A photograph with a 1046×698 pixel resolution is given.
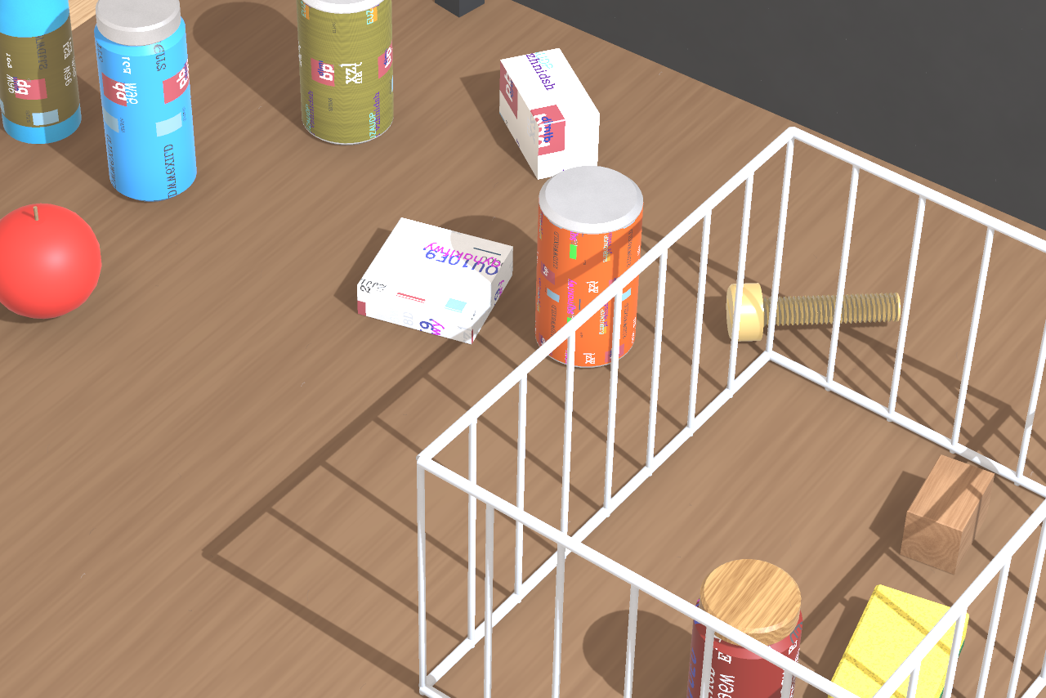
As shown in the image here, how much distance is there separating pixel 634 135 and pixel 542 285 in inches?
9.82

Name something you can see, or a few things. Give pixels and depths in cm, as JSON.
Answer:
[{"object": "bolt", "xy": [806, 310], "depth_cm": 180.6}]

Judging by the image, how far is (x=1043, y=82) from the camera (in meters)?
2.176

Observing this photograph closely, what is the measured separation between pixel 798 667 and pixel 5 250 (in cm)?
66.8

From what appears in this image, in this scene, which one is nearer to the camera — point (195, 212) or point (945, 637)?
point (945, 637)

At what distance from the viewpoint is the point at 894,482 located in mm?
1724

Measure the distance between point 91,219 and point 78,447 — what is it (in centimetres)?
22.4

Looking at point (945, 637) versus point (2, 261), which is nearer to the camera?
point (945, 637)

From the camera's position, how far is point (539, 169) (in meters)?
1.933

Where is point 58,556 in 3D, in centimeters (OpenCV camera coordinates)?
(-28.0, 12.5, 166.5)

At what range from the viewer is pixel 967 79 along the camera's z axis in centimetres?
222.0

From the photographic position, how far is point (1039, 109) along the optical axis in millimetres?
2193

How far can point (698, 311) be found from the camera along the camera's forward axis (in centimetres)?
168.0

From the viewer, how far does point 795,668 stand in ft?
4.455

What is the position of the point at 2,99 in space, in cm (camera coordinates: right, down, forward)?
(-36.8, -17.6, 194.9)

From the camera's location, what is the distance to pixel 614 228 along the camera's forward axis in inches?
67.59

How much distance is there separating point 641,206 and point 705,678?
415 millimetres

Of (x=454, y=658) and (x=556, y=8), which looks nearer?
(x=454, y=658)
